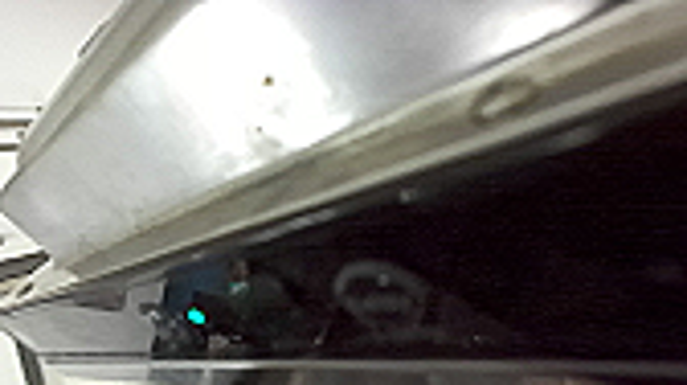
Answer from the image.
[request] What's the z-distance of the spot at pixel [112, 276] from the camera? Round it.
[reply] 5 inches
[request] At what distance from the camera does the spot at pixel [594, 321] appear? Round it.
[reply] 2 inches
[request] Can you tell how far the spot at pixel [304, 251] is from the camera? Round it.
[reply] 3 inches
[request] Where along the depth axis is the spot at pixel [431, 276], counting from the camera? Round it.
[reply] 3 inches
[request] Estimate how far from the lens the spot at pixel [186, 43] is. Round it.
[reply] 3 inches
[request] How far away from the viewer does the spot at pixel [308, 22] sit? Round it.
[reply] 3 inches
